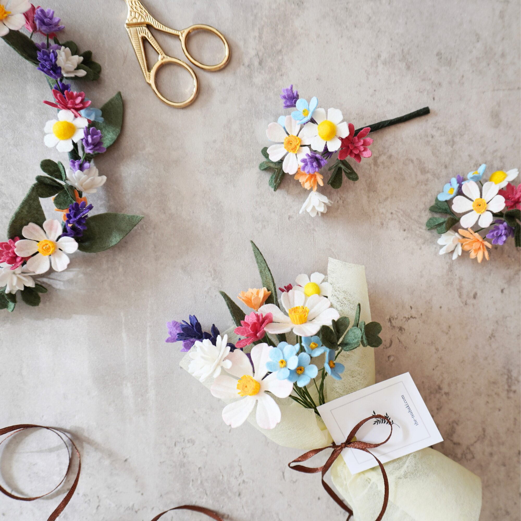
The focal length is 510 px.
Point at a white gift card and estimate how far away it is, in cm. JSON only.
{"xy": [377, 429], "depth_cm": 29.5}
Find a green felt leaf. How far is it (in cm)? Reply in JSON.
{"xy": [106, 230], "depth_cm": 31.3}
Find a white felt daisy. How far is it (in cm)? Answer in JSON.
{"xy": [250, 388], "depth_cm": 26.1}
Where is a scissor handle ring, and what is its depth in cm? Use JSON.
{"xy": [175, 62], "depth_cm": 32.2}
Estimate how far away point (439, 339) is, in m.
0.342
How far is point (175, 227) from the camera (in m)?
0.330
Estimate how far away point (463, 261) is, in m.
0.347
